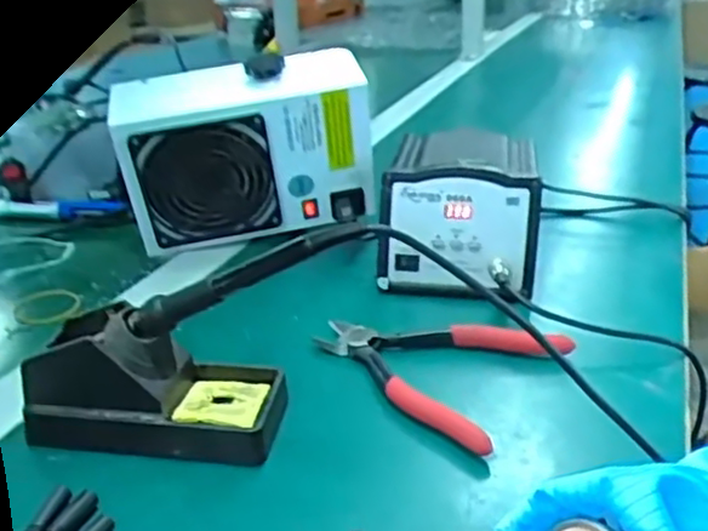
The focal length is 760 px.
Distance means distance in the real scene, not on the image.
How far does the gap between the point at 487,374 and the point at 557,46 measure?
2252 mm

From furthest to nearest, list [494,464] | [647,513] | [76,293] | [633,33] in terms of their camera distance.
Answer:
[633,33]
[76,293]
[494,464]
[647,513]

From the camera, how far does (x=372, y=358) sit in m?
0.542

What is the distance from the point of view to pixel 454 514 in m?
0.406

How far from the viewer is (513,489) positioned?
0.427 meters

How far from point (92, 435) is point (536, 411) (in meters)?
0.280

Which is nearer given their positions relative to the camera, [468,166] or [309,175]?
[468,166]

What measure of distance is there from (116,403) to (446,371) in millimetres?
229

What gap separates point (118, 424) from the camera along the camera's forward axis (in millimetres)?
451

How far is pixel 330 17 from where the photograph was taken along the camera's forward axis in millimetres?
2635

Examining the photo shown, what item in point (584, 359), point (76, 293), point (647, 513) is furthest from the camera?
point (76, 293)

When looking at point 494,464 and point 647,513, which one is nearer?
point 647,513

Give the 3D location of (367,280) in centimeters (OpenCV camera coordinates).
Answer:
(1.3, 1.4, 68.1)

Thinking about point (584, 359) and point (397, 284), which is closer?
point (584, 359)

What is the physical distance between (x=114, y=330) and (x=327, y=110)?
1.089 ft

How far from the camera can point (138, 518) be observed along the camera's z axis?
1.320 feet

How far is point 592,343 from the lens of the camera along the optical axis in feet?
1.799

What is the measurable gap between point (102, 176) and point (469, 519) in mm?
645

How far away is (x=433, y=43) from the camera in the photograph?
2.240m

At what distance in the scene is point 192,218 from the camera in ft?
2.327

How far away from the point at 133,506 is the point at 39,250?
49.4 centimetres

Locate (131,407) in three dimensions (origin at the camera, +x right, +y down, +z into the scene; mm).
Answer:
(-133, 85, 452)

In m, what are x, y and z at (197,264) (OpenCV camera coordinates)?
(-0.150, -0.001, 0.721)
